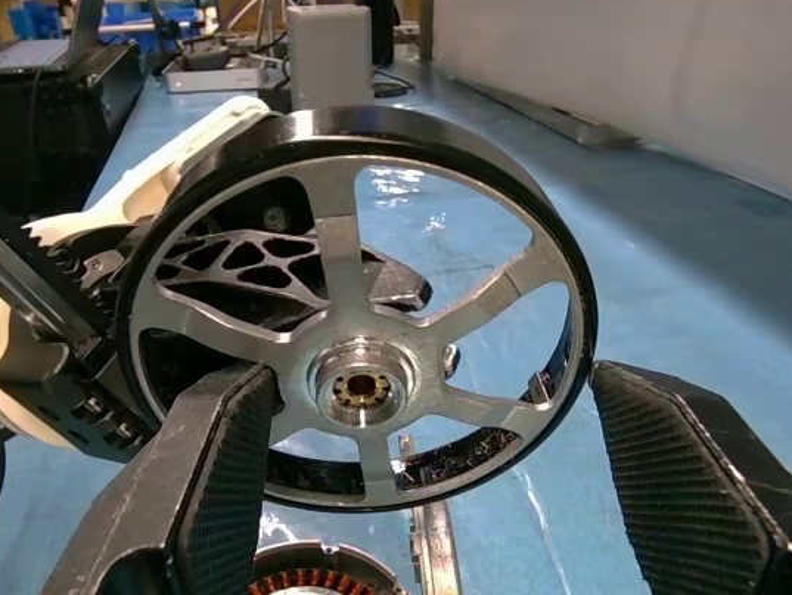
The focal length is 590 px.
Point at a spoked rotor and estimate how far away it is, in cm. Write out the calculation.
Location: (360, 363)
Endpoints: (178, 188), (549, 433)
Apparent size = √((549 - 178)² + (433 - 188)²) = 445 px
True size ≈ 8.1 cm
Distance = focal length × true size / apparent size = 590 × 8.1 / 445 = 10.7 cm
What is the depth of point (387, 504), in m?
0.128
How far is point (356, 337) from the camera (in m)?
0.103
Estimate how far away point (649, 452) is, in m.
0.084
